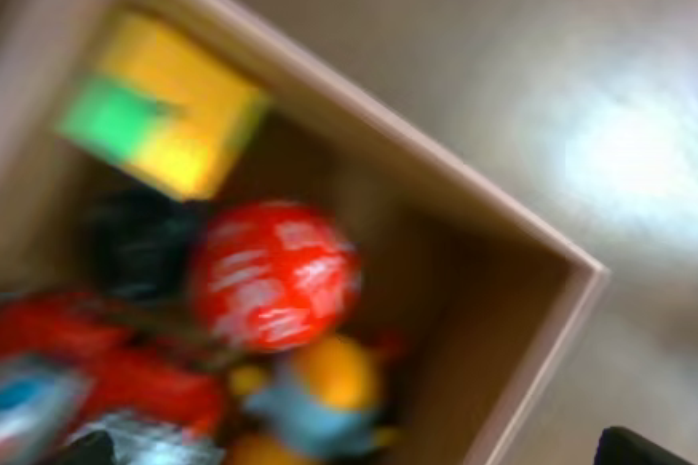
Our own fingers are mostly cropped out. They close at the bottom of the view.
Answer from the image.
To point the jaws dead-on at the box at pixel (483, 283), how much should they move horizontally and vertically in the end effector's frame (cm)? 5.8 centimeters to the right, 4.1 centimeters down
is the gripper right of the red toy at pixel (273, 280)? yes
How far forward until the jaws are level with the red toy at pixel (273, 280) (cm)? 9.9 centimeters
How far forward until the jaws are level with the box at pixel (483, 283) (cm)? 15.1 centimeters
